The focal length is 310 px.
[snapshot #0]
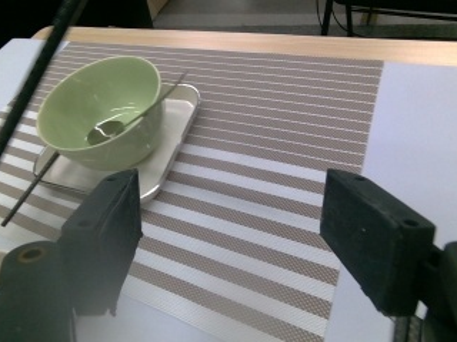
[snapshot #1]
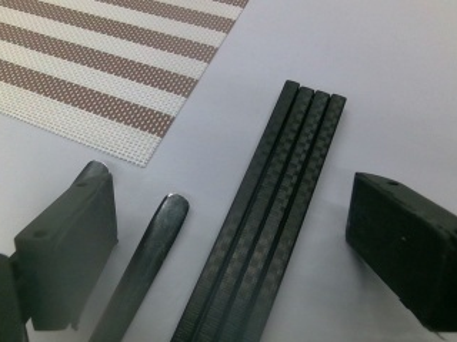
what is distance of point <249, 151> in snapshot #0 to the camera 294 millimeters.
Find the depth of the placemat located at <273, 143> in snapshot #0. 295 millimeters.
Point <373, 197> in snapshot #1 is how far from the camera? 80 millimeters.
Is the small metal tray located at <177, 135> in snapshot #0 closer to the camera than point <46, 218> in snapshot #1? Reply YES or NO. NO.
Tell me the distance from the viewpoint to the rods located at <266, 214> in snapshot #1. 103 millimeters.
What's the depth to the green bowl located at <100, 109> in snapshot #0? 325 millimeters.
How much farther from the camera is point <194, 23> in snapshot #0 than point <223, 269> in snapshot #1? 1523 millimeters.
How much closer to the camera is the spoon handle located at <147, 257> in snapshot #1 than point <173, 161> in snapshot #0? 198 millimeters.
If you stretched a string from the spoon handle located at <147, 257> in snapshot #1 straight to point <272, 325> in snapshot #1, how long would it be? 42 millimeters.
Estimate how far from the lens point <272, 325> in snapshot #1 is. 91 millimeters.
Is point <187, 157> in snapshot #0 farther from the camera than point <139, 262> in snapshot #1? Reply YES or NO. YES.
